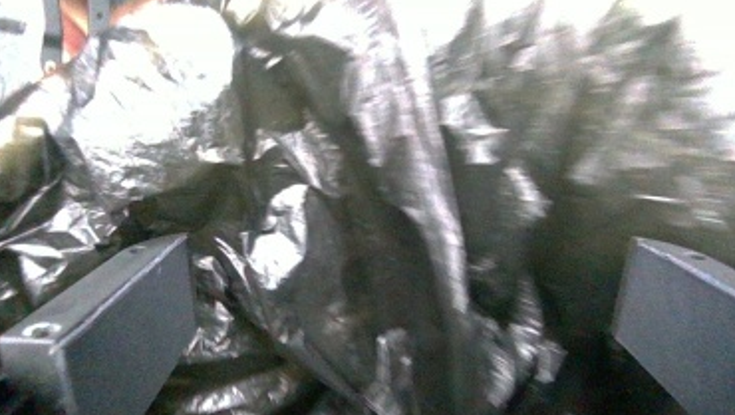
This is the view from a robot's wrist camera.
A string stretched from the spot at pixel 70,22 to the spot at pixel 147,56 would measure 7.3 inches.
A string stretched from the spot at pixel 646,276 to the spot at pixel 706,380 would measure 0.8 inches.
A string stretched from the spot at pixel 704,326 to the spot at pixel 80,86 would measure 5.1 inches.
